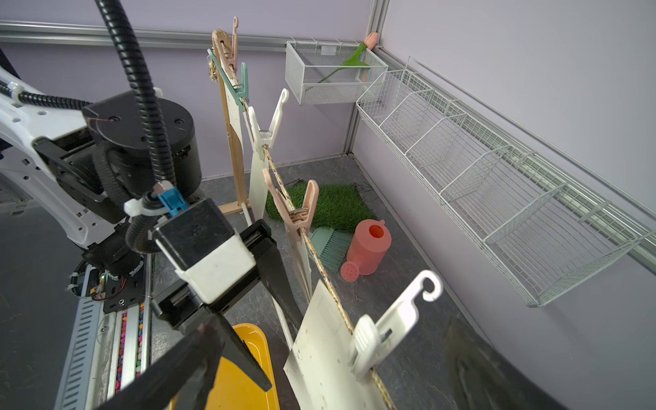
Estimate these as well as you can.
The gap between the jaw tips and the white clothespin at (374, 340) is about 1 inch.
